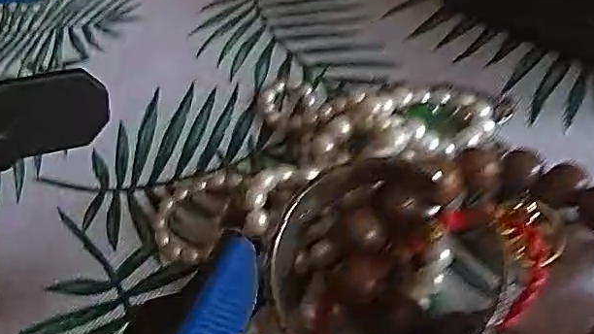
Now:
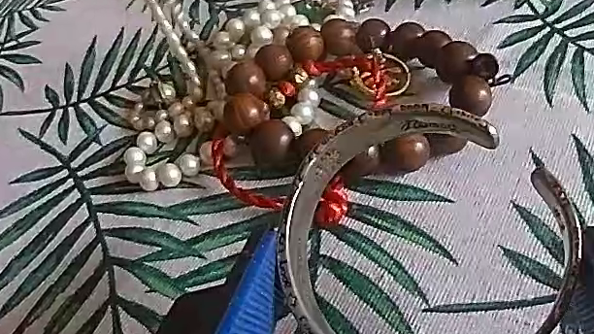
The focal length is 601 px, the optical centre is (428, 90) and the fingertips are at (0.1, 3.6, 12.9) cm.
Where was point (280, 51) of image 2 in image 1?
[407, 194]
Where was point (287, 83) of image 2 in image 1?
[415, 238]
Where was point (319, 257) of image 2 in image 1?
out of view
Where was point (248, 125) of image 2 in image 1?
[364, 298]
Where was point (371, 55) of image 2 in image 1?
[518, 203]
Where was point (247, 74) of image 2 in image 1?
[363, 225]
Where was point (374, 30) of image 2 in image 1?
[522, 166]
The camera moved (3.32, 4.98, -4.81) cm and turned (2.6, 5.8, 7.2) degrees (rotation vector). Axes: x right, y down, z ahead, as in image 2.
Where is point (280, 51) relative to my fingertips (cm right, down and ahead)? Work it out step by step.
Match in image 1: (407, 194)
Lens distortion: small
With the camera's turn undone = (407, 194) rotated by (-2.6, -5.8, -7.2) degrees = (361, 229)
Shift in y = 229 - 51 = 178 px
Pixels from centre = 229 - 90 = 139 px
Depth = (focal length × move down - pixels from centre × move ahead) / shift = (601 × 4.98 - 139 × (-4.81)) / 178 = (2992.98 - (-668.59)) / 178 = 3661.57 / 178 = 20.6 cm
Right of the camera = (x - centre x) × depth / focal length = (280 - 428) × 20.6 / 601 = -5.1 cm
Down from the camera = (y - centre y) × depth / focal length = (51 - 90) × 20.6 / 601 = -1.3 cm
From the fingertips = (right, down, depth) - fingertips = (-5.1, -1.3, 20.6) - (0.1, 3.6, 12.9) = (-5.2, -4.9, 7.7) cm
Between the fingers? no
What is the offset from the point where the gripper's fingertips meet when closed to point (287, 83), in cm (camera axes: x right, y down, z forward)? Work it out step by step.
Match in image 1: (415, 238)
Lens distortion: small
With the camera's turn undone = (415, 238) rotated by (-2.6, -5.8, -7.2) degrees = (374, 273)
Shift in y = 273 - 83 = 190 px
Pixels from centre = 273 - 90 = 183 px
Depth = (focal length × move down - pixels from centre × move ahead) / shift = (601 × 4.98 - 183 × (-4.81)) / 190 = (2992.98 - (-880.23)) / 190 = 3873.21 / 190 = 20.4 cm
Right of the camera = (x - centre x) × depth / focal length = (287 - 428) × 20.4 / 601 = -4.8 cm
Down from the camera = (y - centre y) × depth / focal length = (83 - 90) × 20.4 / 601 = -0.2 cm
From the fingertips = (right, down, depth) - fingertips = (-4.8, -0.2, 20.4) - (0.1, 3.6, 12.9) = (-4.9, -3.8, 7.5) cm
Between the fingers? no
